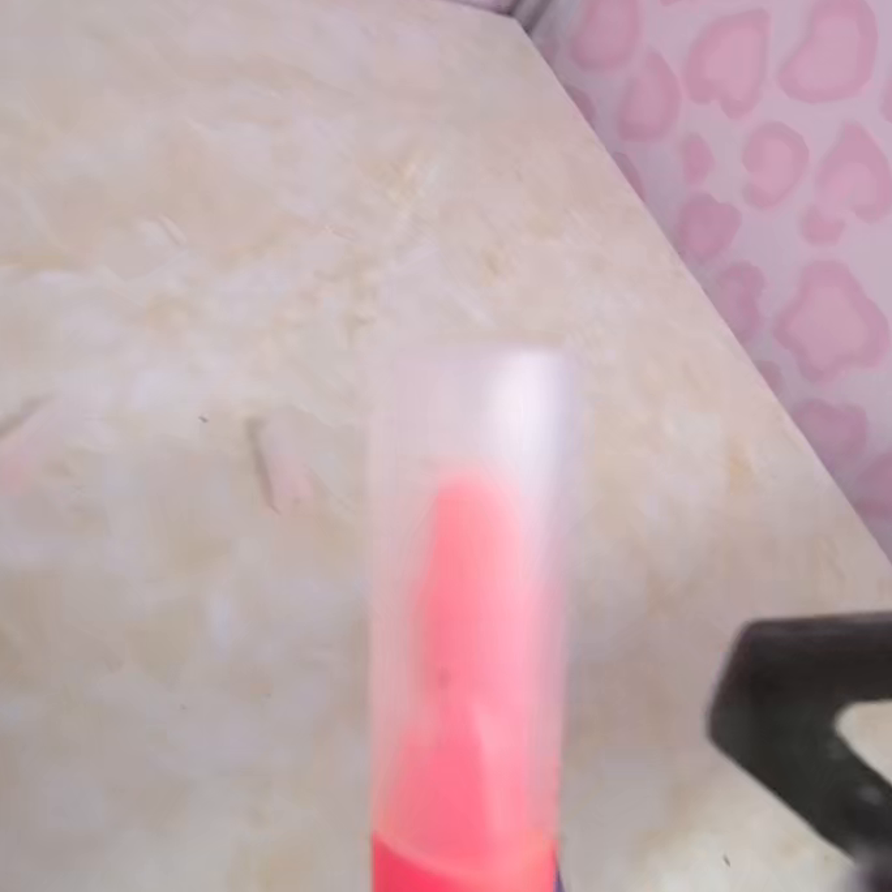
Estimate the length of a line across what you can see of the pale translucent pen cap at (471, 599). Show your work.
Real size ~ 1.4 cm
Opposite edges: (372, 597), (564, 602)
Size in pixels = sqrt((564 - 372)**2 + (602 - 597)**2) = 192 px
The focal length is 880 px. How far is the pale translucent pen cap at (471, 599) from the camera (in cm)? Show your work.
Depth = focal length * real size / size in pixels = 880 * 1.4 / 192 = 6.4 cm
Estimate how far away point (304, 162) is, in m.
0.479
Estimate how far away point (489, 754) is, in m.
0.065
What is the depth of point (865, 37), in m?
0.637
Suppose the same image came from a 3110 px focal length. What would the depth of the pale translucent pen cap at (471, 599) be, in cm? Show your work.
Depth = focal length * real size / size in pixels = 3110 * 1.4 / 192 = 22.7 cm
